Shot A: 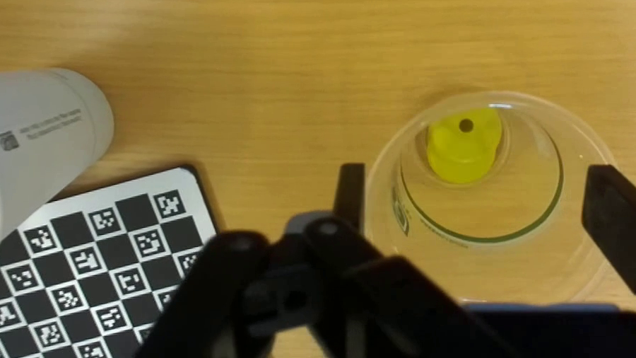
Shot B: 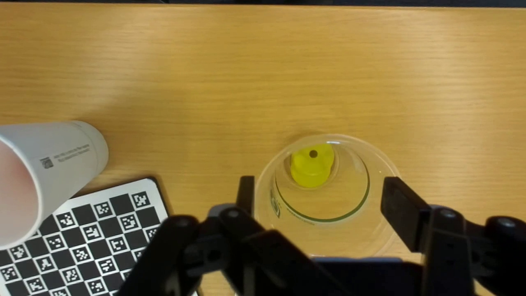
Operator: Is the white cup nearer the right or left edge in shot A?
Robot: left
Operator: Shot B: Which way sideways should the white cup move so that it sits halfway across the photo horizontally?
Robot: right
